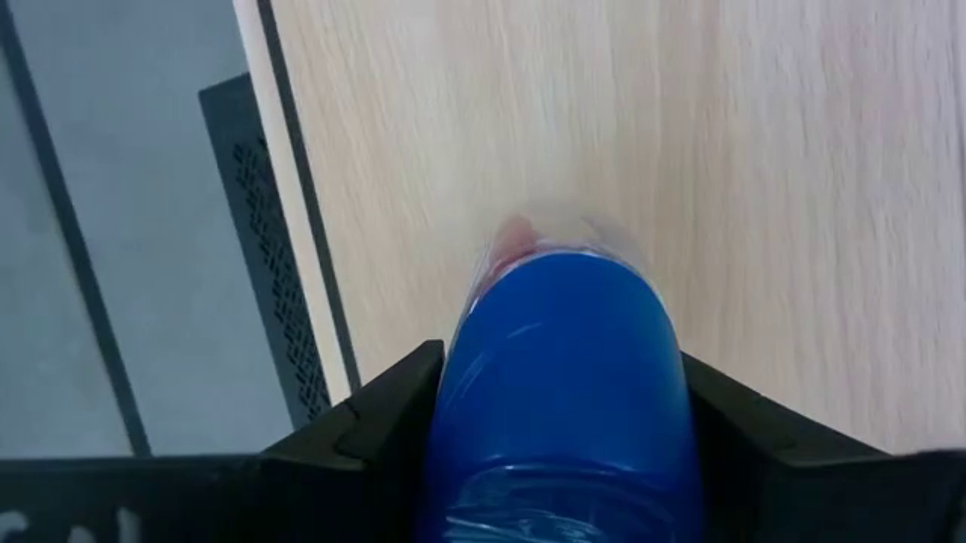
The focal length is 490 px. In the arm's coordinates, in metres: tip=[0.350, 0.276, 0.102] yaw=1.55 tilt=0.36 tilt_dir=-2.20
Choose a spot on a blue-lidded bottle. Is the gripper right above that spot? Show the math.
Blue-lidded bottle: pixel (557, 395)
Spot straight below the gripper: (533, 361)
Offset right in the picture ~ 0.011 m
Offset up in the picture ~ 0.008 m, after correcting for the viewing angle (in raw pixels, the point is below the landing spot)
Picture right, in the arm's axes = (cos(yaw), sin(yaw)) = (cos(1.55), sin(1.55)) = (0.021, 1.000)
Picture up, in the arm's axes = (-sin(yaw), cos(yaw)) = (-1.000, 0.021)
Move = offset right * picture right + offset up * picture up = 0.011 * (0.021, 1.000) + 0.008 * (-1.000, 0.021) = (-0.008, 0.011) m
Goal = tip + move = (0.350, 0.276) + (-0.008, 0.011) = (0.342, 0.287) m
Length of the move = sqrt((-0.008)**2 + 0.011**2) = 0.014 m
Lined up (within 0.02 m)? 0.014 < 0.02, so yes
